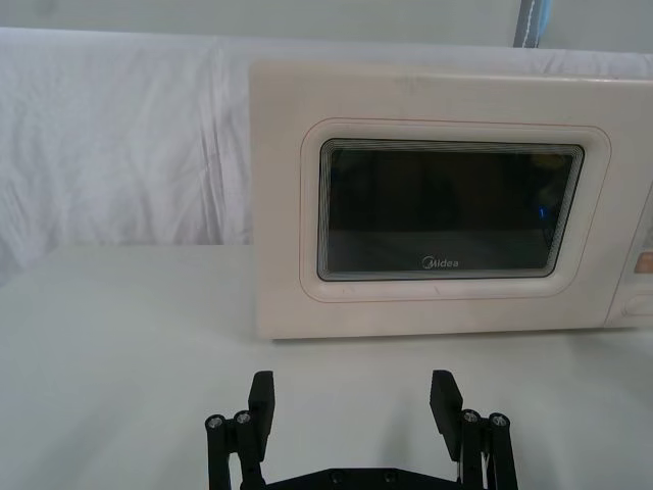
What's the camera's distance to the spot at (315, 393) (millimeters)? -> Roughly 344 mm from the viewpoint.
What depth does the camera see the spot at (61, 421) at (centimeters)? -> 31.1 cm from the camera.
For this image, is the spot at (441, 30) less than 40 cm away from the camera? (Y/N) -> N
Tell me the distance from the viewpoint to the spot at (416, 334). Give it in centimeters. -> Somewhere near 41.9 cm.
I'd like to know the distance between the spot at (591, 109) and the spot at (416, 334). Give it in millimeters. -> Just about 255 mm.
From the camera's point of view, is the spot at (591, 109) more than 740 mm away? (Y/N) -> N
